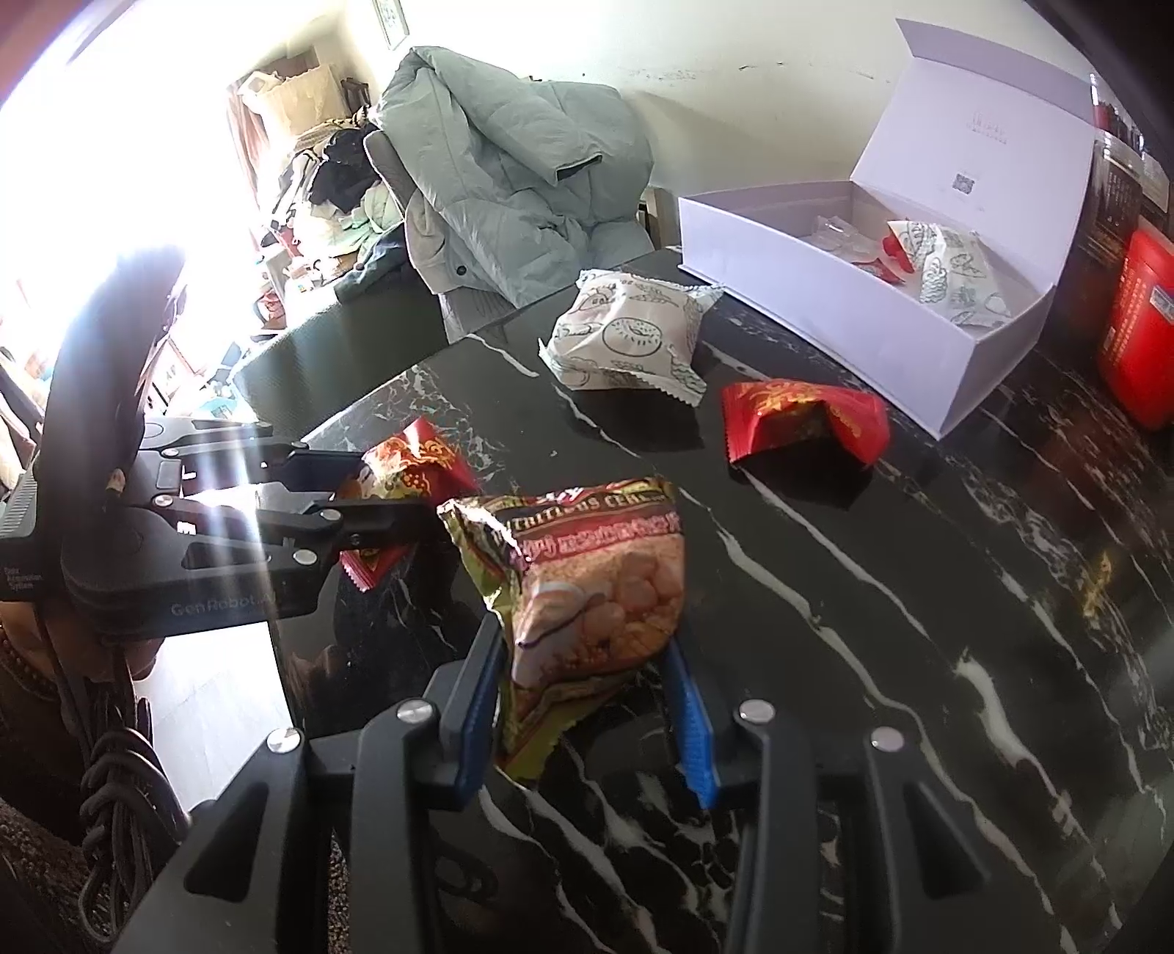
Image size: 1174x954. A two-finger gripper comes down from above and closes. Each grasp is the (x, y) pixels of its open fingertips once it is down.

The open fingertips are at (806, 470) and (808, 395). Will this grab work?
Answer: Yes

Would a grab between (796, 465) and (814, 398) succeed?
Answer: Yes

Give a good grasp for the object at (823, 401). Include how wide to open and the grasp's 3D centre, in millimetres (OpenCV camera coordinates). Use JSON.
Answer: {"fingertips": [[781, 486], [822, 384]], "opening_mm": 73, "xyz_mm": [98, -35, 179]}

